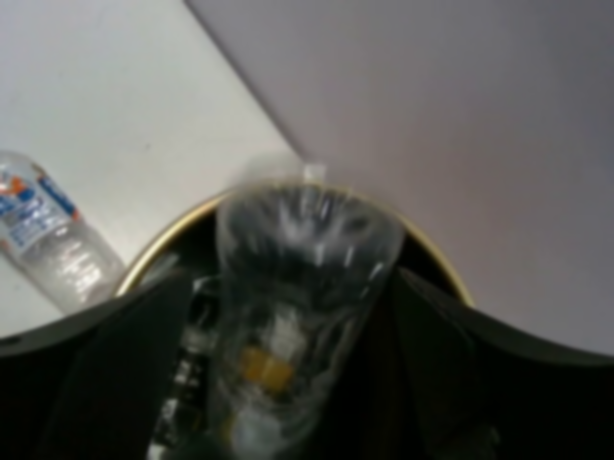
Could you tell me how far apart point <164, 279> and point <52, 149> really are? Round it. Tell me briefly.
Around 37cm, point to point.
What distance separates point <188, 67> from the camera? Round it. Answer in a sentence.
I'd estimate 50cm.
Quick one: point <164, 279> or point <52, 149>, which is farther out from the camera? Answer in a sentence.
Point <52, 149> lies farther out.
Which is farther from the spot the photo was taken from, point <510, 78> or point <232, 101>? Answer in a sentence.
It would be point <232, 101>.
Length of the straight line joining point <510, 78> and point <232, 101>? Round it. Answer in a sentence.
They're about 35cm apart.
